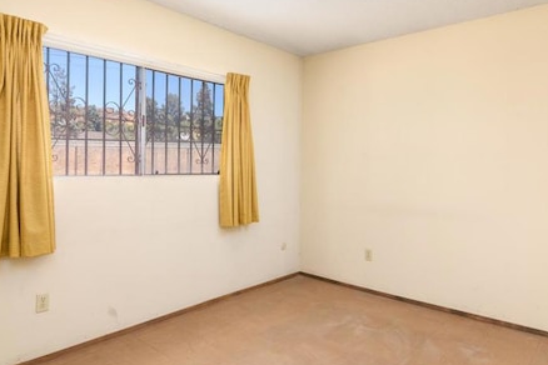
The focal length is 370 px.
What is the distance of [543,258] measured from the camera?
2866 mm

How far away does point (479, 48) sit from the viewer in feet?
10.1

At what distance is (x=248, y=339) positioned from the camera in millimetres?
2749

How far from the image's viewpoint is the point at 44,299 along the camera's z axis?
237 centimetres

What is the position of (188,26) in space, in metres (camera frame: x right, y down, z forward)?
(-0.73, -1.33, 3.11)

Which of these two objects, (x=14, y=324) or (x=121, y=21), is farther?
(x=121, y=21)

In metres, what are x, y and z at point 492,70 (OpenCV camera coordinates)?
(1.77, -0.91, 3.04)

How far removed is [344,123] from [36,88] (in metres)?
2.81

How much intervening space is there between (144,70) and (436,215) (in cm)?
278

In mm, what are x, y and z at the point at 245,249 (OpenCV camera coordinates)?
(-282, 660, 3730)

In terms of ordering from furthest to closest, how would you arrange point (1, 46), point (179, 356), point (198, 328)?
point (198, 328) → point (179, 356) → point (1, 46)

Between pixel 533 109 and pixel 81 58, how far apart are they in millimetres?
3338

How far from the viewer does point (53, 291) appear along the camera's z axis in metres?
2.41

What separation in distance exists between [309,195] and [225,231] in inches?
47.2

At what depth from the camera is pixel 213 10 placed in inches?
117

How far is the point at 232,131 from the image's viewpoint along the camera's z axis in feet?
11.2

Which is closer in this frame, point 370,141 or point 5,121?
point 5,121

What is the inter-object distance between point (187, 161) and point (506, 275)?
276cm

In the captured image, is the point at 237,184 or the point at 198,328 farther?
the point at 237,184

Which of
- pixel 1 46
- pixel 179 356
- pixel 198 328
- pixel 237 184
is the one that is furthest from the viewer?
pixel 237 184

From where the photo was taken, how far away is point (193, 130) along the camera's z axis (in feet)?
10.7

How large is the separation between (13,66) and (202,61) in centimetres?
147

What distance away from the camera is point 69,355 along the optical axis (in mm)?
2453
